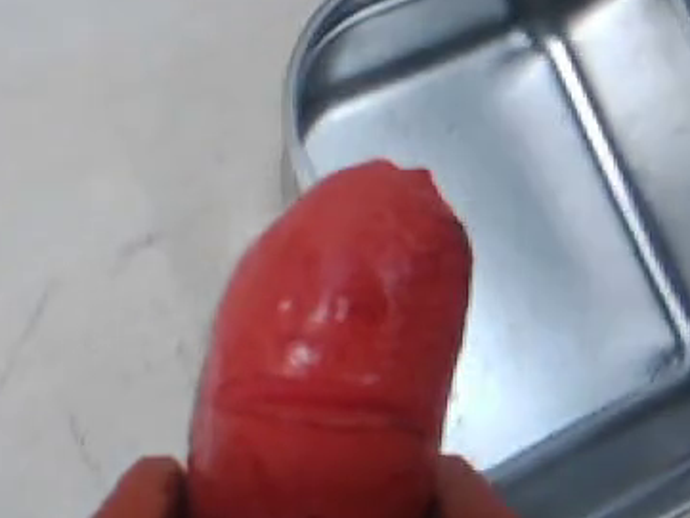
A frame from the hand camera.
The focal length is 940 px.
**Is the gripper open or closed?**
Closed around an object

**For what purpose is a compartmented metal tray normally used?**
Holding or serving food

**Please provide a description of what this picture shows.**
A glossy red, sausage-shaped object with a rounded end is seen close up, in front of a divided metal tray resting on a pale, marked surface.

**Tell me how far into the scene the sausage at (331, 381) sits, measured from the camera. Report lengths in cm. Tell me briefly.**
Close to 9.6 cm.

